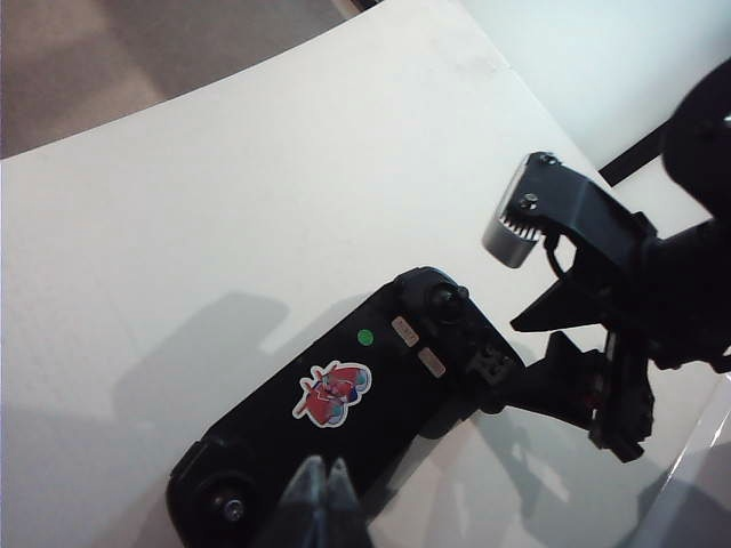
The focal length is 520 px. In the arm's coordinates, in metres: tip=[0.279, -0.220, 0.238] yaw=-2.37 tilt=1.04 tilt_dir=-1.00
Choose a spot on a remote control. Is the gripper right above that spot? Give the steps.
Remote control: pixel (378, 389)
Going straight down, the gripper lands at: (228, 526)
Gap right in the image: about 0.075 m
Gap up in the image: about 0.075 m
Image right, in the arm's axes = (cos(yaw), sin(yaw)) = (cos(-2.37), sin(-2.37)) = (-0.717, -0.697)
Image up, in the arm's axes = (-sin(yaw), cos(yaw)) = (0.697, -0.717)
Move = gap right * image right + gap up * image up = 0.075 * (-0.717, -0.697) + 0.075 * (0.697, -0.717) = (-0.002, -0.106) m
Goal = tip + move = (0.279, -0.220) + (-0.002, -0.106) = (0.277, -0.326) m
Length of the move = sqrt((-0.002)^2 + (-0.106)^2) = 0.106 m
Lined up (within 0.02 m)? 0.106 >= 0.02, so no
